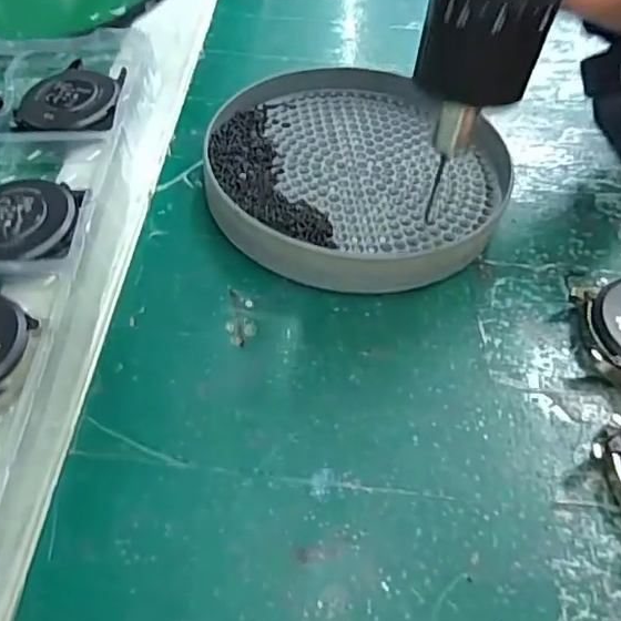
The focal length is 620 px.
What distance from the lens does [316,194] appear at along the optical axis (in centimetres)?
23.4

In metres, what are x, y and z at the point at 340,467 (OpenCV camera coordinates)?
(0.008, 0.044, 0.176)

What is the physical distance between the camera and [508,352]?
20.6 cm

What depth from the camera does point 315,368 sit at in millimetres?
196

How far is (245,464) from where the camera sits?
173 mm

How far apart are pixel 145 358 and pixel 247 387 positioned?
1.34 inches

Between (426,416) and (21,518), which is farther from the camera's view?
(426,416)

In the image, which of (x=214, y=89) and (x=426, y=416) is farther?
(x=214, y=89)

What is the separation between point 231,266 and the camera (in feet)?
0.71

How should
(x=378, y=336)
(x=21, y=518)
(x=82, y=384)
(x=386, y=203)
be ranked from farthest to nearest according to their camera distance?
(x=386, y=203) > (x=378, y=336) > (x=82, y=384) > (x=21, y=518)

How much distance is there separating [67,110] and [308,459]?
0.18 meters

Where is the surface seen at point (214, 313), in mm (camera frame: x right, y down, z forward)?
(-33, 1, 204)

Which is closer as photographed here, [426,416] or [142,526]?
[142,526]

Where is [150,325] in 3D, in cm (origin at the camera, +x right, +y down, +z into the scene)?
(-5.3, 0.5, 19.9)

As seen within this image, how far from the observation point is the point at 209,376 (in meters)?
0.19

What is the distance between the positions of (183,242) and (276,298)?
0.04m

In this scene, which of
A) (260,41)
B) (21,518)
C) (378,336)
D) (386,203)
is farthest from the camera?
(260,41)

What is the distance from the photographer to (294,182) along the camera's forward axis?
0.24 metres

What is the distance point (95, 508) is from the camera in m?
0.16

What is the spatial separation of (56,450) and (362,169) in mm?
153

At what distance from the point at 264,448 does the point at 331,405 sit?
0.083 feet

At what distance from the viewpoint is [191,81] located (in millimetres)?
288

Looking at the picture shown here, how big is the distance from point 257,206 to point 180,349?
5.9 cm
